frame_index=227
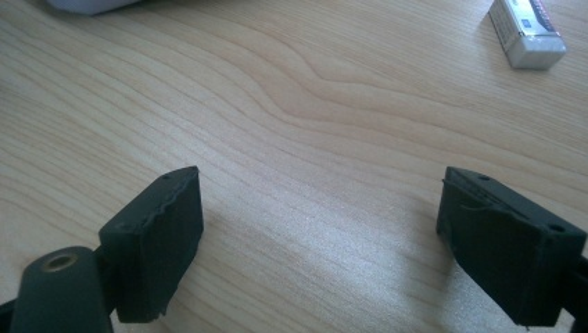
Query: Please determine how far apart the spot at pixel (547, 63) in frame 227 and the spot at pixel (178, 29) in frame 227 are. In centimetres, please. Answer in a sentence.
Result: I get 17.2 centimetres.
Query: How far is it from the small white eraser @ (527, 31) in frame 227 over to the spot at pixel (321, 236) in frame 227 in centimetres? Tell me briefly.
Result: Roughly 13.0 centimetres.
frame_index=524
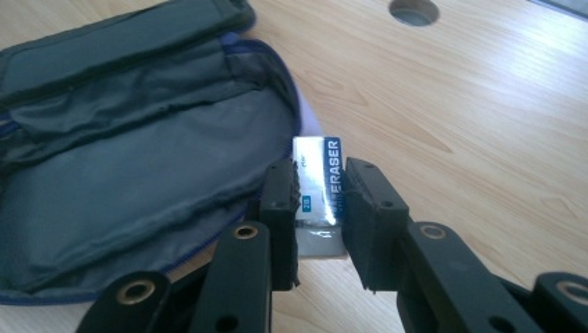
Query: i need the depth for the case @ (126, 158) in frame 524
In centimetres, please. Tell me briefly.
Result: Roughly 20.9 centimetres.
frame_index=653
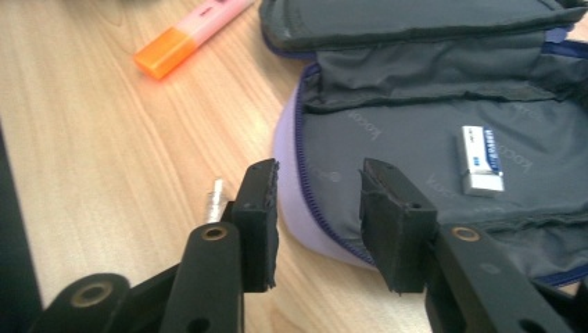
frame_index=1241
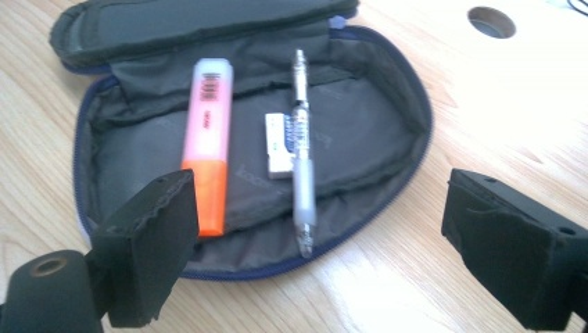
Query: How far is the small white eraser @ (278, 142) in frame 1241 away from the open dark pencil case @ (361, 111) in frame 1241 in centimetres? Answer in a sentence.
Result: It's about 6.9 centimetres.
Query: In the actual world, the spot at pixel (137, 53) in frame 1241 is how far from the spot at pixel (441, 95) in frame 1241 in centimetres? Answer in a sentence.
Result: My estimate is 22.9 centimetres.
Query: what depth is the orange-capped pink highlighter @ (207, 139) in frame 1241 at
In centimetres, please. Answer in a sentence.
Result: It's about 17.2 centimetres away.
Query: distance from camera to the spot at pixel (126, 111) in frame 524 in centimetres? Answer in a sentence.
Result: That's 22.7 centimetres.
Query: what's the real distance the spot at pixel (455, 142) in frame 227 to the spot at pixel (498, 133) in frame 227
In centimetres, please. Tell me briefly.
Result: About 1.9 centimetres.
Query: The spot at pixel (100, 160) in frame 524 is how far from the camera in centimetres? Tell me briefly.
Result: Roughly 20.8 centimetres.
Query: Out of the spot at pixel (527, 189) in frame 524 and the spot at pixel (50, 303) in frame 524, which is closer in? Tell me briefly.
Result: Closer: the spot at pixel (50, 303) in frame 524
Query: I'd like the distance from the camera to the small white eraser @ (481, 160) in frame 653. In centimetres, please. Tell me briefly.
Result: Around 17.2 centimetres.
